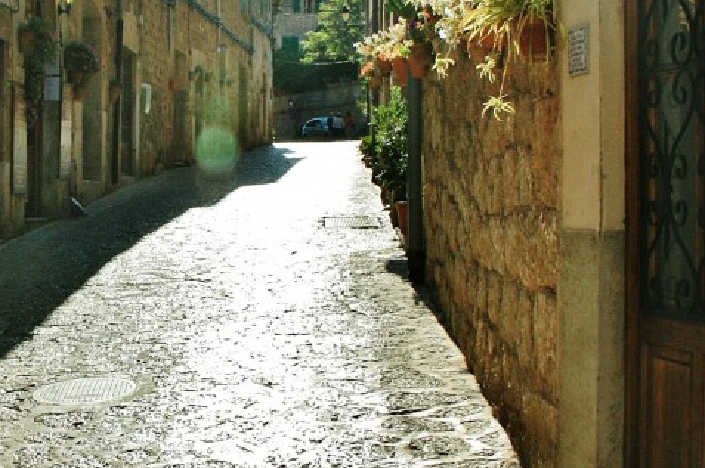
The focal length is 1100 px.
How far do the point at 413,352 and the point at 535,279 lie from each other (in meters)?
2.12

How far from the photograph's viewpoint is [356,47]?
860 centimetres

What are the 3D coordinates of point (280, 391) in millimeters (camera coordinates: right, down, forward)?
(-401, 869, 6042)

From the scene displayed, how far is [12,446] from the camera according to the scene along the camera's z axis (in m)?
5.20

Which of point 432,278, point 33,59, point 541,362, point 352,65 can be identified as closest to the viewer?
point 541,362

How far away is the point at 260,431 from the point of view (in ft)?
17.7

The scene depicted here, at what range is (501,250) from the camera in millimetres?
5558

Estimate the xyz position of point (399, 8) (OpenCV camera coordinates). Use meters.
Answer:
(0.27, -1.32, 6.49)

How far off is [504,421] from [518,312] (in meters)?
0.60

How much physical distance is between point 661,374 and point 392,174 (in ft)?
24.7

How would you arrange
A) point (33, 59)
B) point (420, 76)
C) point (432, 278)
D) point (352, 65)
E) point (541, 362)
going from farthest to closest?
1. point (352, 65)
2. point (33, 59)
3. point (432, 278)
4. point (420, 76)
5. point (541, 362)

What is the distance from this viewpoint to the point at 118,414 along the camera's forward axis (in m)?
5.69

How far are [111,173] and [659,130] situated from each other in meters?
14.0

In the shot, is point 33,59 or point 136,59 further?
point 136,59

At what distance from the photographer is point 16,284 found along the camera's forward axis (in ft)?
30.9

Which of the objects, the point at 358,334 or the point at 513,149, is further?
the point at 358,334

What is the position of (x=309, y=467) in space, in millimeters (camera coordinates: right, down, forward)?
(-195, 1043, 4932)

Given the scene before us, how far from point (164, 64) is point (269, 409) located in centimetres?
1658

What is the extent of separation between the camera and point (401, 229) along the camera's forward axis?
1061 cm

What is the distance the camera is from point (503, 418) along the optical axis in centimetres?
545

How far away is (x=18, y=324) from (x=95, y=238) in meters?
4.22

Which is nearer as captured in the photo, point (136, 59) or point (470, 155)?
point (470, 155)

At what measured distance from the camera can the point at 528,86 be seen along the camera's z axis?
16.0 feet
